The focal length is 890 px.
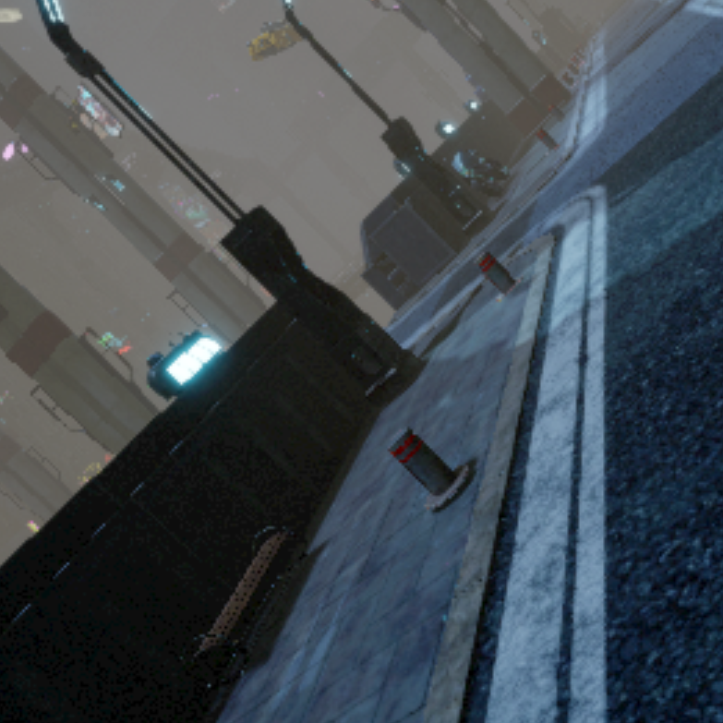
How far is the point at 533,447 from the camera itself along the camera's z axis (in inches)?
243

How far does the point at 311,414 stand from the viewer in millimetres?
11176

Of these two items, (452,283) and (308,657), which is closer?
(308,657)

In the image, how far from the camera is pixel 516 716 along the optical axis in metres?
3.67

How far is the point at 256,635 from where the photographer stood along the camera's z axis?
26.0 feet

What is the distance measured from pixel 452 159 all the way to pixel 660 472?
69.5 ft

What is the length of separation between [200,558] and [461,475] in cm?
293

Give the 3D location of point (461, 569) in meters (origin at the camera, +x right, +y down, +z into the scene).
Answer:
(0.62, 1.27, 5.34)

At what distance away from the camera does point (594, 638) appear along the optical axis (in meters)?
3.66

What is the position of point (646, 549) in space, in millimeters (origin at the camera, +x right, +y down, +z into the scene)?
(1284, 848, 3881)

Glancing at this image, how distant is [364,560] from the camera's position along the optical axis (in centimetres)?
712

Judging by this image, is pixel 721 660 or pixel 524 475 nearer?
pixel 721 660

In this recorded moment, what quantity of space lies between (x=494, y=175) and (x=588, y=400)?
18.6 m

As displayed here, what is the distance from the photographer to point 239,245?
1148 centimetres

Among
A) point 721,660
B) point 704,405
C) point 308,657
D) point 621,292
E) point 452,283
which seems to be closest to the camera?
point 721,660

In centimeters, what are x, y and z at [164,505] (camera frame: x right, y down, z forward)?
(-182, 136, 838)

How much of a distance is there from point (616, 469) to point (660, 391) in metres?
0.65

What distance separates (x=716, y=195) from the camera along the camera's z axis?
7412mm

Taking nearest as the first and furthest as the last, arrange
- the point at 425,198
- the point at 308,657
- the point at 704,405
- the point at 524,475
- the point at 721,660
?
the point at 721,660
the point at 704,405
the point at 524,475
the point at 308,657
the point at 425,198

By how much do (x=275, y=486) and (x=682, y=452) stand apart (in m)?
6.04

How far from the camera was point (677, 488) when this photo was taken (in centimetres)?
409

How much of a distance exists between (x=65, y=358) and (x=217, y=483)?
21701mm

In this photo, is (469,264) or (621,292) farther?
(469,264)
